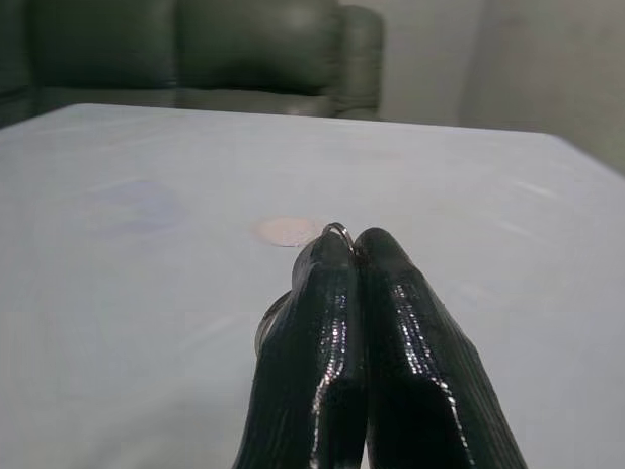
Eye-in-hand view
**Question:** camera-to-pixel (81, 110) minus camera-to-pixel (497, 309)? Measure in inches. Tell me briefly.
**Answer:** Depth difference is 22.8 inches.

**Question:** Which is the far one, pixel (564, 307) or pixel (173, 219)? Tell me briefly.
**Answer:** Pixel (173, 219) sits farther back.

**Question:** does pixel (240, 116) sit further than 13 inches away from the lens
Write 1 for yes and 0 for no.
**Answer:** 1

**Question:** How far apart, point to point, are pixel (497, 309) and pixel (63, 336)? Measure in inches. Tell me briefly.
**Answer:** Roughly 8.9 inches in a straight line.

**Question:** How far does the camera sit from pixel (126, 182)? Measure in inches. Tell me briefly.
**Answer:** Maybe 14.2 inches.

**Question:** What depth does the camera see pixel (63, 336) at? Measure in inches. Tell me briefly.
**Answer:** Its depth is about 7.6 inches.

